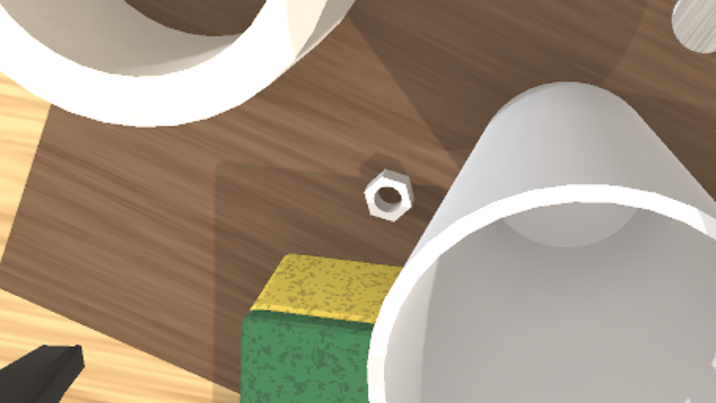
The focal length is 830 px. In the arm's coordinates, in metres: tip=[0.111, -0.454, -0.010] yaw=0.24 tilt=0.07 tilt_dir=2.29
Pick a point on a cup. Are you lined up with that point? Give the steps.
Cup: pixel (583, 317)
Going straight down, the gripper lands at: (464, 191)
Error right in the image ≈ 0.031 m
Error up in the image ≈ -0.041 m
Image right, in the arm's axes = (cos(yaw), sin(yaw)) = (cos(0.24), sin(0.24)) = (0.971, 0.238)
Image up, in the arm's axes = (-sin(yaw), cos(yaw)) = (-0.238, 0.971)
Move = error right × image right + error up × image up = 0.031 × (0.971, 0.238) + (-0.041) × (-0.238, 0.971) = (0.040, -0.032) m
Target = tip + move = (0.111, -0.454) + (0.040, -0.032) = (0.151, -0.486) m
Length of the move = √(0.040² + (-0.032)²) = 0.051 m
Lined up (within 0.02 m)? 0.051 ≥ 0.02, so no
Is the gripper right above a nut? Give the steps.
Nut: pixel (384, 207)
Going straight down, the gripper lands at: (464, 191)
Error right in the image ≈ -0.028 m
Error up in the image ≈ -0.028 m
Image right, in the arm's axes = (cos(yaw), sin(yaw)) = (cos(0.24), sin(0.24)) = (0.971, 0.238)
Image up, in the arm's axes = (-sin(yaw), cos(yaw)) = (-0.238, 0.971)
Move = error right × image right + error up × image up = -0.028 × (0.971, 0.238) + (-0.028) × (-0.238, 0.971) = (-0.021, -0.034) m
Target = tip + move = (0.111, -0.454) + (-0.021, -0.034) = (0.090, -0.488) m
Length of the move = √((-0.021)² + (-0.034)²) = 0.040 m
Lined up (within 0.02 m)? 0.040 ≥ 0.02, so no
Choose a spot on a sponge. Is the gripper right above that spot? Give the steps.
Sponge: pixel (312, 377)
Going straight down, the gripper lands at: (464, 191)
Error right in the image ≈ -0.041 m
Error up in the image ≈ -0.064 m
Image right, in the arm's axes = (cos(yaw), sin(yaw)) = (cos(0.24), sin(0.24)) = (0.971, 0.238)
Image up, in the arm's axes = (-sin(yaw), cos(yaw)) = (-0.238, 0.971)
Move = error right × image right + error up × image up = -0.041 × (0.971, 0.238) + (-0.064) × (-0.238, 0.971) = (-0.025, -0.072) m
Target = tip + move = (0.111, -0.454) + (-0.025, -0.072) = (0.086, -0.526) m
Length of the move = √((-0.025)² + (-0.072)²) = 0.076 m
Lined up (within 0.02 m)? 0.076 ≥ 0.02, so no
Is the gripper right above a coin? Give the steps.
Coin: pixel (707, 18)
Going straight down, the gripper lands at: (464, 191)
Error right in the image ≈ 0.062 m
Error up in the image ≈ 0.034 m
Image right, in the arm's axes = (cos(yaw), sin(yaw)) = (cos(0.24), sin(0.24)) = (0.971, 0.238)
Image up, in the arm's axes = (-sin(yaw), cos(yaw)) = (-0.238, 0.971)
Move = error right × image right + error up × image up = 0.062 × (0.971, 0.238) + 0.034 × (-0.238, 0.971) = (0.052, 0.048) m
Target = tip + move = (0.111, -0.454) + (0.052, 0.048) = (0.163, -0.406) m
Length of the move = √(0.052² + 0.048²) = 0.071 m
Lined up (within 0.02 m)? 0.071 ≥ 0.02, so no
